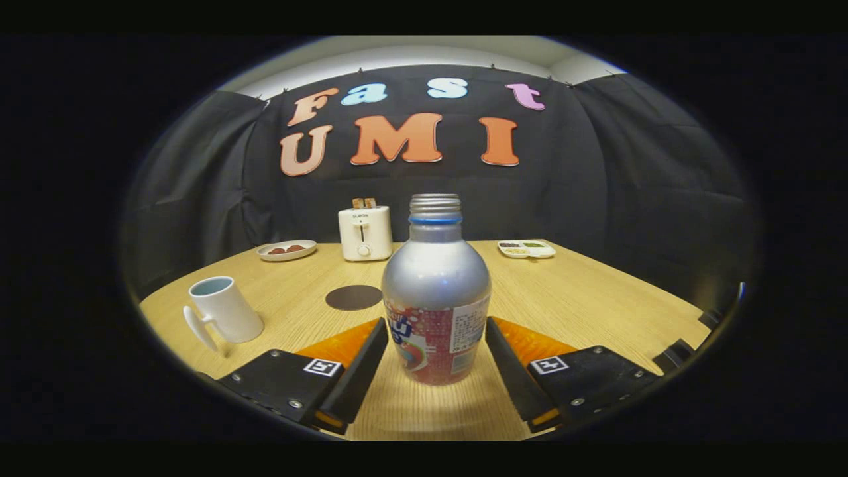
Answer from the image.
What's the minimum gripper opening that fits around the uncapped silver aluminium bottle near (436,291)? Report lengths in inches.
2.5in
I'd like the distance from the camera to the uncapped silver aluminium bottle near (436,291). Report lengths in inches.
4.2in
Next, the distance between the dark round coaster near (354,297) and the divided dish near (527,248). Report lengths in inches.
19.6in
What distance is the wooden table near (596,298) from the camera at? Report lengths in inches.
11.1in
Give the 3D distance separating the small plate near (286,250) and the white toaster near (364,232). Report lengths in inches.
12.1in
